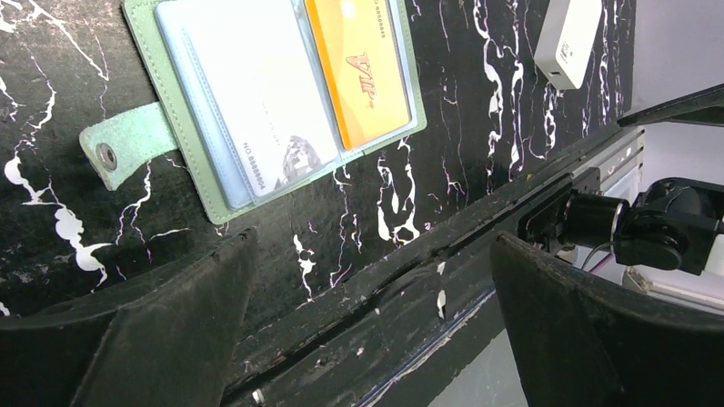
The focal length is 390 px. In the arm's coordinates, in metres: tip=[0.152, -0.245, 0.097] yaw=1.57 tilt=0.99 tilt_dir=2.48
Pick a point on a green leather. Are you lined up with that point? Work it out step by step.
Green leather: pixel (135, 132)
Spot straight below the gripper: (265, 207)
Offset right in the image ≈ -0.060 m
Offset up in the image ≈ 0.040 m
Image right, in the arm's axes = (cos(yaw), sin(yaw)) = (cos(1.57), sin(1.57)) = (0.001, 1.000)
Image up, in the arm's axes = (-sin(yaw), cos(yaw)) = (-1.000, 0.001)
Move = offset right × image right + offset up × image up = -0.060 × (0.001, 1.000) + 0.040 × (-1.000, 0.001) = (-0.040, -0.060) m
Target = tip + move = (0.152, -0.245) + (-0.040, -0.060) = (0.112, -0.305) m
Length of the move = √((-0.040)² + (-0.060)²) = 0.072 m
Lined up (within 0.02 m)? 0.072 ≥ 0.02, so no
